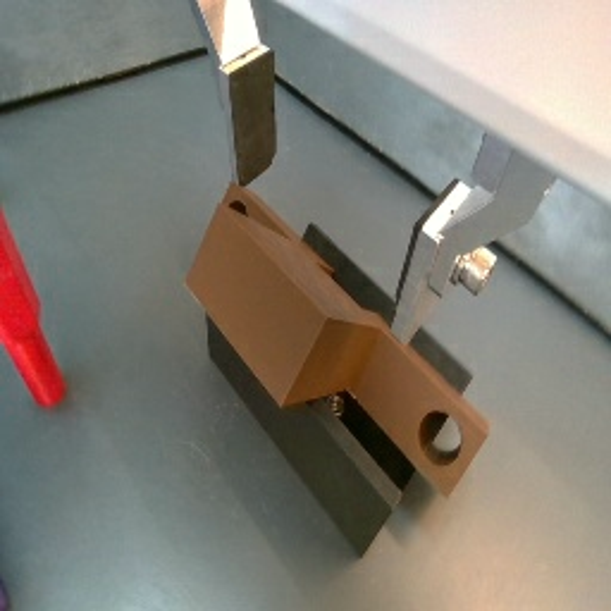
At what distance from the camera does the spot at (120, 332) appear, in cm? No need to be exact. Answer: 23 cm
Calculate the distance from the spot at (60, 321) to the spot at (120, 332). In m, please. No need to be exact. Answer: 0.04 m
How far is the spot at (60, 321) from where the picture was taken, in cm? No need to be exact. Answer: 23 cm
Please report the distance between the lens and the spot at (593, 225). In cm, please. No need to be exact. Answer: 29 cm
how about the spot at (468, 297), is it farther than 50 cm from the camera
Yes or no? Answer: No
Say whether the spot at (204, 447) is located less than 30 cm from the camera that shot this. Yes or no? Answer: Yes
